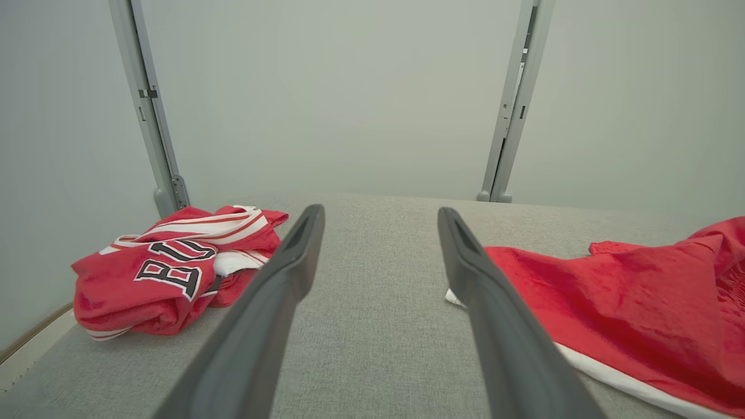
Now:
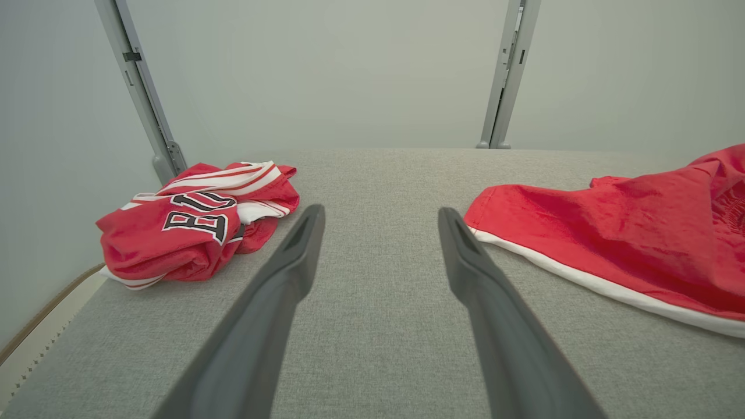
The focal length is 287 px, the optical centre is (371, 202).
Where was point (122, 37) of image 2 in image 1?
[141, 74]
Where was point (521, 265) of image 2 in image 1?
hidden
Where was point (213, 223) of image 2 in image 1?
[185, 277]
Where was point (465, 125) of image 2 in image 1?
[466, 175]
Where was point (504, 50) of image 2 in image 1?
[504, 105]
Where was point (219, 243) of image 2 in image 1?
[189, 299]
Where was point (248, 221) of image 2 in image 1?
[225, 273]
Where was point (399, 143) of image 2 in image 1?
[400, 188]
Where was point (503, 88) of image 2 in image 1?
[504, 138]
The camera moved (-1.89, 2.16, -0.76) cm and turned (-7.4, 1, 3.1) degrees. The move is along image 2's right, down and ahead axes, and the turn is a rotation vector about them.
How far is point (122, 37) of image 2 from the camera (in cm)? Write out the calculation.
In image 1: (141, 74)
Lens distortion: too large to triangulate
Depth ≈ 69.2 cm
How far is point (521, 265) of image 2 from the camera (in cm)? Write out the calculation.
In image 1: hidden, so can't triangulate
Depth ≈ 27.6 cm
